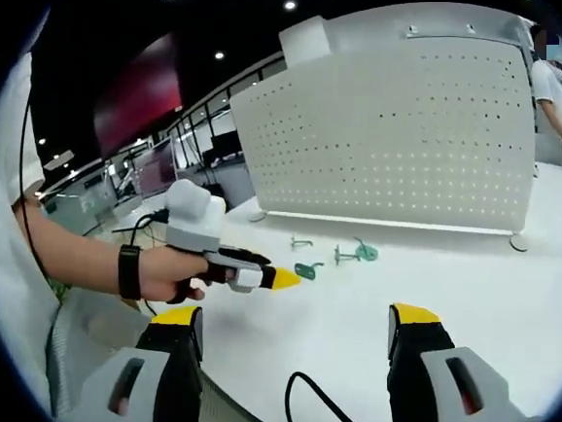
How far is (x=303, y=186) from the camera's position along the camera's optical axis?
505 millimetres

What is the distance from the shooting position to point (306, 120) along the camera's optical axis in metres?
0.41

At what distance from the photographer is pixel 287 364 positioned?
0.640 ft

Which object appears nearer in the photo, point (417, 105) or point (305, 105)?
point (417, 105)

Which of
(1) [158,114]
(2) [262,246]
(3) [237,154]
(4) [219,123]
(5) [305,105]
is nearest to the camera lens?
(5) [305,105]

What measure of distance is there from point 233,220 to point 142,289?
498 millimetres

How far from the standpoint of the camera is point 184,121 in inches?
214.49

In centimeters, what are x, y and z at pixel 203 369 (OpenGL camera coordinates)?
(-10.9, -21.2, -20.2)

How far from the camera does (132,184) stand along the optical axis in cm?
358.5

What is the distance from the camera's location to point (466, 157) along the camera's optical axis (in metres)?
0.24

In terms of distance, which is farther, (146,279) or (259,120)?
(259,120)

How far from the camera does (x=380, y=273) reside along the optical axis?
0.948 ft

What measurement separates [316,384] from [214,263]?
18.0 centimetres

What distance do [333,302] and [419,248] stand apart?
19.0cm

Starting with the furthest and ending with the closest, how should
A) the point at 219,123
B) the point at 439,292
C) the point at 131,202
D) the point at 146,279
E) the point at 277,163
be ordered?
1. the point at 219,123
2. the point at 131,202
3. the point at 277,163
4. the point at 439,292
5. the point at 146,279

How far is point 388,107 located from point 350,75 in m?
0.09

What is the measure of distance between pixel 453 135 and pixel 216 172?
2.61 metres

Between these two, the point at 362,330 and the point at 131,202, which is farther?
the point at 131,202

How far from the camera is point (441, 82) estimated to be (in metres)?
0.21

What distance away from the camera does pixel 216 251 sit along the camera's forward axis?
0.22 meters

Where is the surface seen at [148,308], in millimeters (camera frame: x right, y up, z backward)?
(-291, -208, -339)

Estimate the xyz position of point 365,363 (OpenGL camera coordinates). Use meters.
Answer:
(0.090, -0.170, -0.167)

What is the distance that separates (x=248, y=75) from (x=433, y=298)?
4.65 metres
